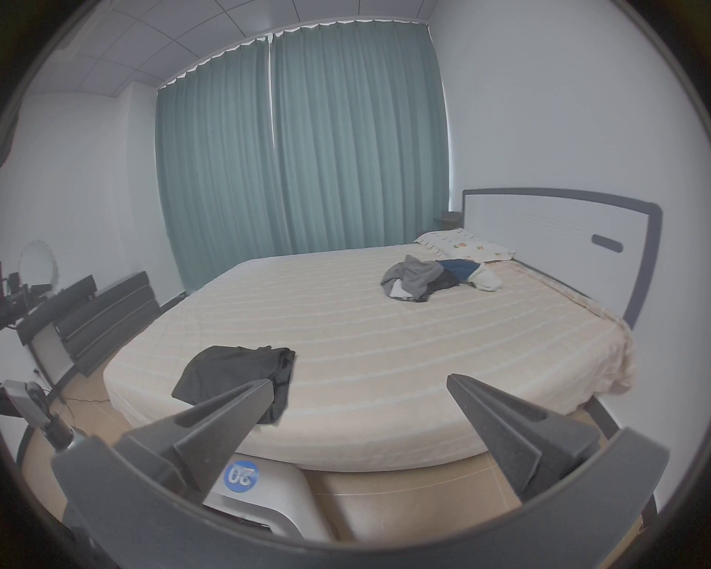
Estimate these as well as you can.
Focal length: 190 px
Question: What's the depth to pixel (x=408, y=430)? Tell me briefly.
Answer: The distance from the camera to pixel (x=408, y=430) is 30.0 cm.

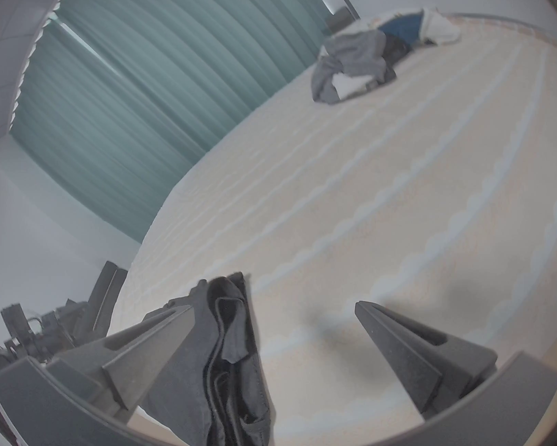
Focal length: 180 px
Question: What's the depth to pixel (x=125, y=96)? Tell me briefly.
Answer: The distance from the camera to pixel (x=125, y=96) is 100.2 cm.

